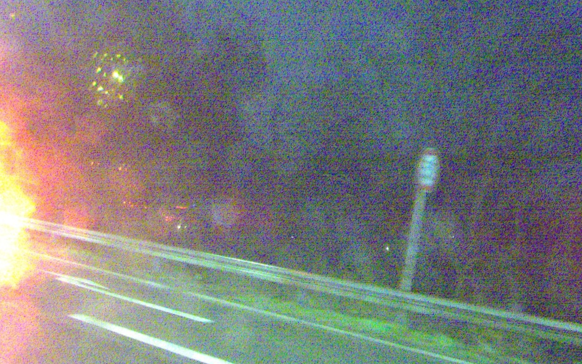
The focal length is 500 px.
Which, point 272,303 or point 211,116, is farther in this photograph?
point 211,116

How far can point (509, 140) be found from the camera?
12.0 meters

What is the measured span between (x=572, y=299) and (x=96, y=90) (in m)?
17.4

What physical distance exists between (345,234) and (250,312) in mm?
7657

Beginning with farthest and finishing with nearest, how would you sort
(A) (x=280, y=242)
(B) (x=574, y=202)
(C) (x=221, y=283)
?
(A) (x=280, y=242) → (B) (x=574, y=202) → (C) (x=221, y=283)

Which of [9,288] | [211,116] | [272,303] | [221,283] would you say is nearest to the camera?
[9,288]

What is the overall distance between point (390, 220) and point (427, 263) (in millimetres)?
1948

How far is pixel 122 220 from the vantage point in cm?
1727

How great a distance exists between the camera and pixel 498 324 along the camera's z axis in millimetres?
7332

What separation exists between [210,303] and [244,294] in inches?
37.0

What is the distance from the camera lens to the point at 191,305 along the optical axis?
347 inches

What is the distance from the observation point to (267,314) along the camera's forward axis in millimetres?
8956

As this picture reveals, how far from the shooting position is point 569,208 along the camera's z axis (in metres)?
12.7

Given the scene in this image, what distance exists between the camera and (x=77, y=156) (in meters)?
20.3

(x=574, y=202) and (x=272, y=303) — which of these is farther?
(x=574, y=202)

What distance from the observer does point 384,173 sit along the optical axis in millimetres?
16864

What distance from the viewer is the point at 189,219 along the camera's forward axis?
20.1 meters

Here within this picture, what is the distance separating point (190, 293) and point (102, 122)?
1039 cm

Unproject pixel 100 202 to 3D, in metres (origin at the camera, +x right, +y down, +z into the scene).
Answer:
(-6.95, 0.74, 18.36)

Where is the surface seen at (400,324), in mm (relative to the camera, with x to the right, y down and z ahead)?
(1915, 2410, 8478)

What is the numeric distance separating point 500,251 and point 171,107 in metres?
13.2

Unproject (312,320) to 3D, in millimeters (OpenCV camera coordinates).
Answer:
(385, 2336, 8548)

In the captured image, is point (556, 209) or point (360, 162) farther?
point (360, 162)
